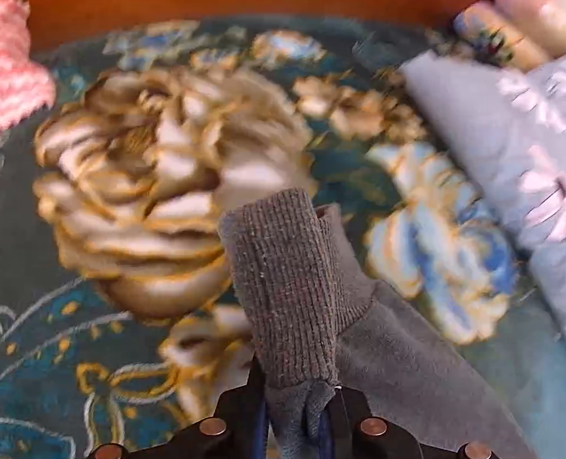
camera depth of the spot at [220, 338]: 174 millimetres
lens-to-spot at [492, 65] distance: 686 millimetres
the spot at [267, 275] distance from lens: 99 millimetres
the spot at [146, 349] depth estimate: 156 millimetres
